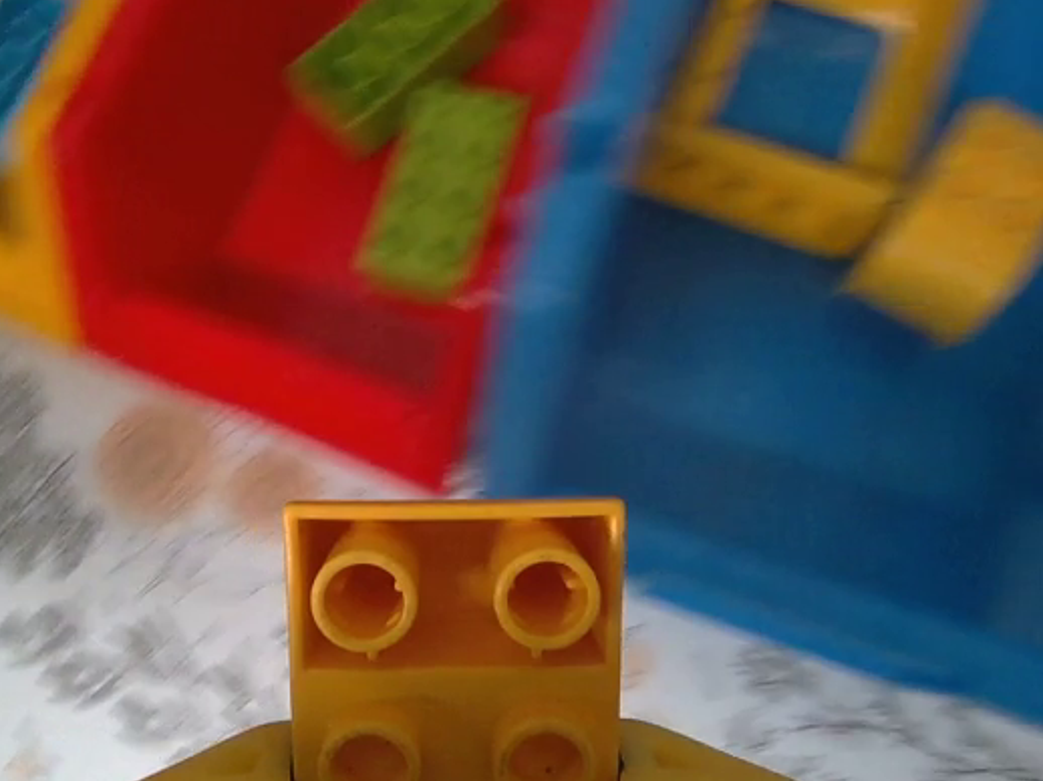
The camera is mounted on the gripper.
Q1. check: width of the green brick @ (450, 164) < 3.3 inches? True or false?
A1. True.

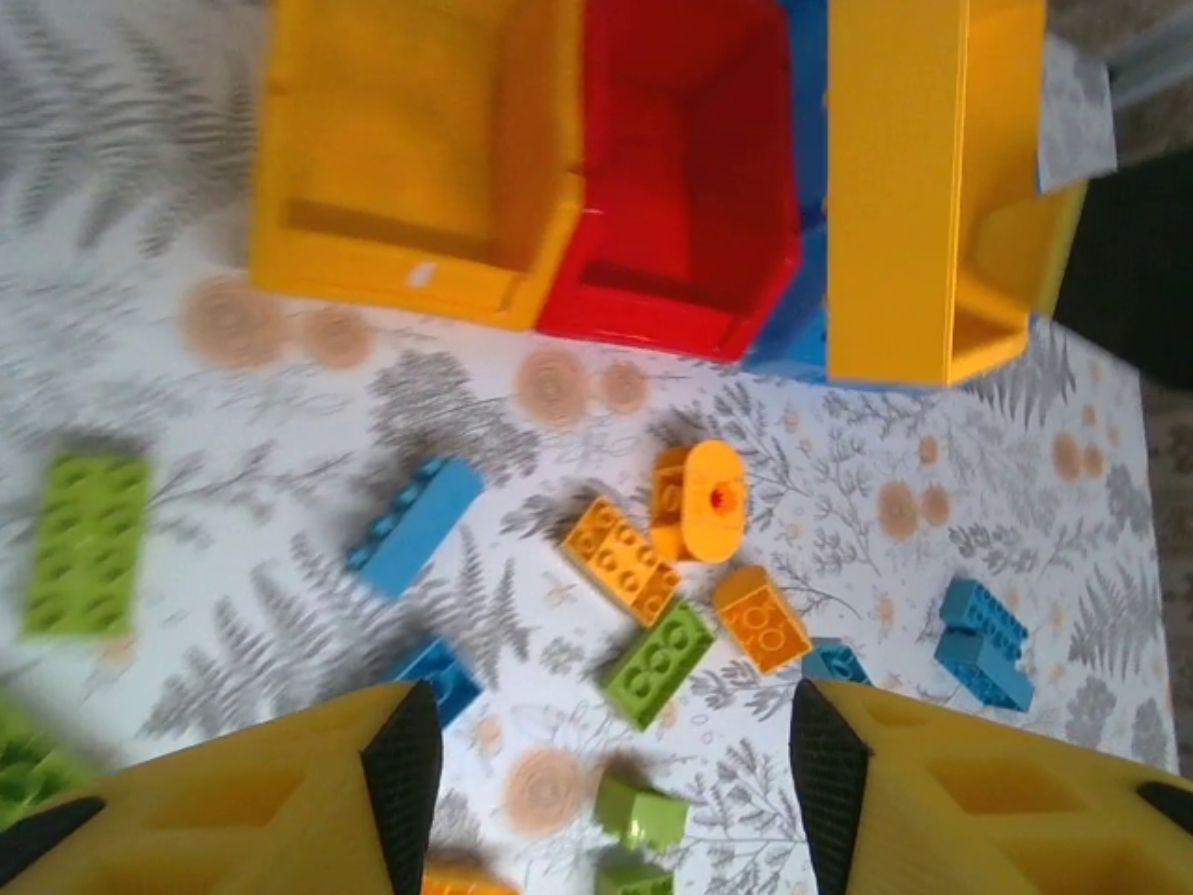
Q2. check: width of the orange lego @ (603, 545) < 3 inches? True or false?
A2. True.

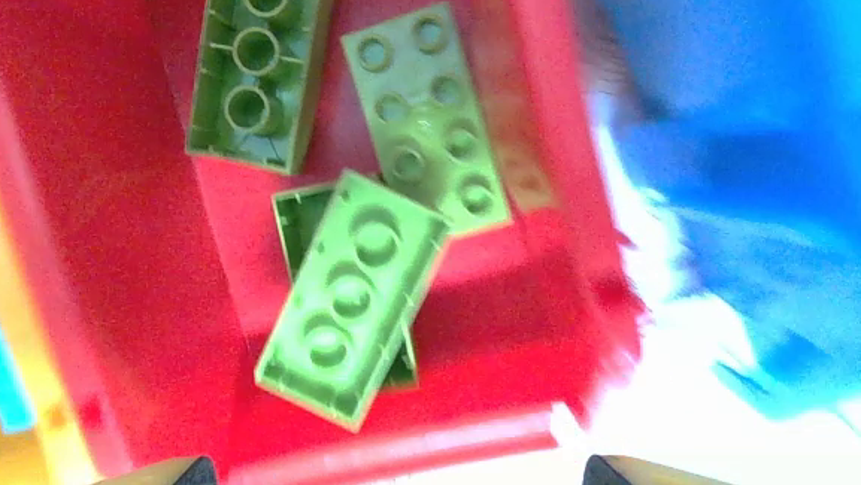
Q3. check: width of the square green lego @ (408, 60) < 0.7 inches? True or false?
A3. False.

